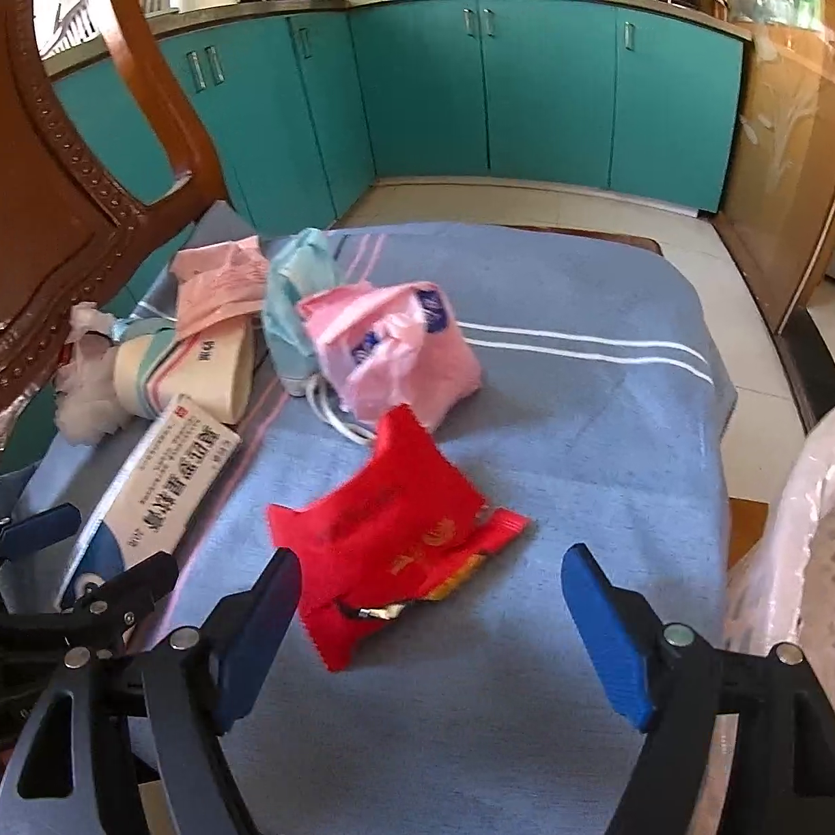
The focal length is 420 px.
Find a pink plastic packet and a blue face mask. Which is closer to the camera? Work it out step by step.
Pink plastic packet: pixel (389, 346), depth ≈ 15.5 cm
Blue face mask: pixel (302, 269), depth ≈ 19.5 cm
Compare the depths: 15.5 < 19.5
Closer to the camera: pink plastic packet
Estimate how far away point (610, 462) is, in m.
0.174
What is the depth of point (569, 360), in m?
0.212
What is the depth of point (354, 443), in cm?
20.2
